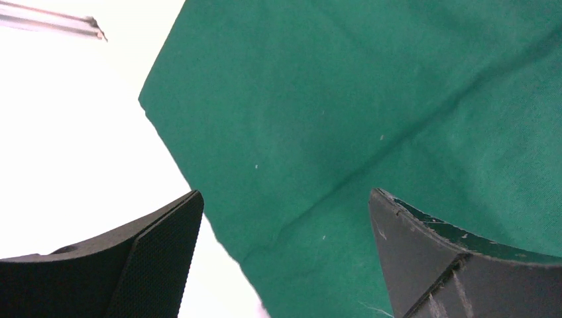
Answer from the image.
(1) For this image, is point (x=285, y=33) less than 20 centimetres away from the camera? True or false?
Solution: false
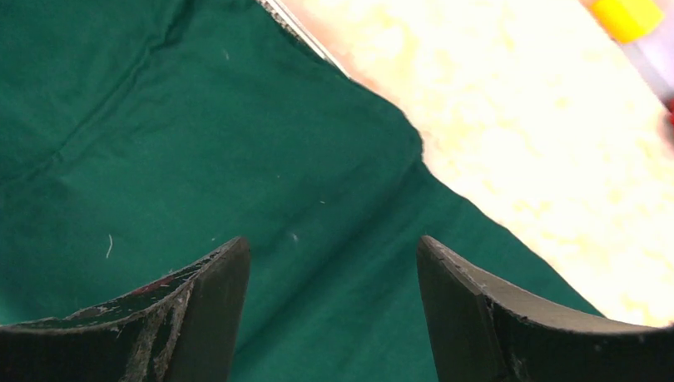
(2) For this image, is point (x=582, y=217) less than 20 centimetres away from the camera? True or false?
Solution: false
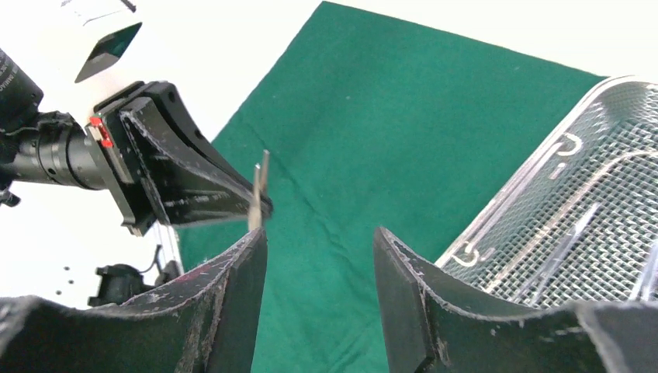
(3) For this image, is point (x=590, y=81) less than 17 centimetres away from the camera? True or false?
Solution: false
